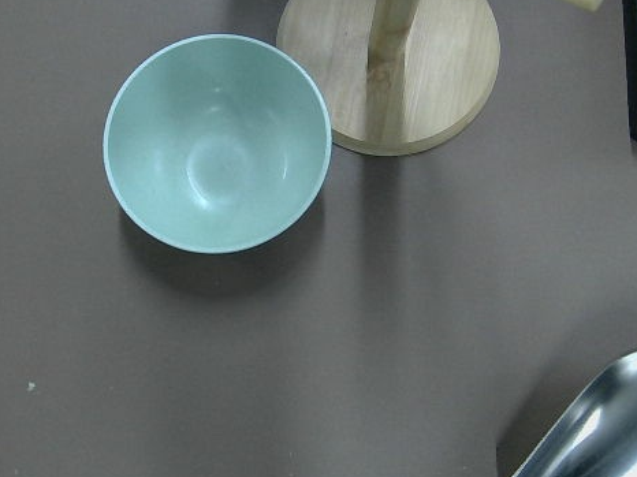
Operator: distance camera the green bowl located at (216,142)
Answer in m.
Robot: Maybe 0.413 m.
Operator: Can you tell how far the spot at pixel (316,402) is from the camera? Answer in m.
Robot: Close to 0.397 m.
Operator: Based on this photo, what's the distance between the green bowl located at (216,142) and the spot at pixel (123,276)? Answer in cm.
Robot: Best guess: 10.7 cm.
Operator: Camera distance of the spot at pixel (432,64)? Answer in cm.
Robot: Roughly 42.3 cm.
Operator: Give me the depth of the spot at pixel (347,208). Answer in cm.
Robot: About 41.7 cm.
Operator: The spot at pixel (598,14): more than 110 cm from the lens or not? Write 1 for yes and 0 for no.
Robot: 0
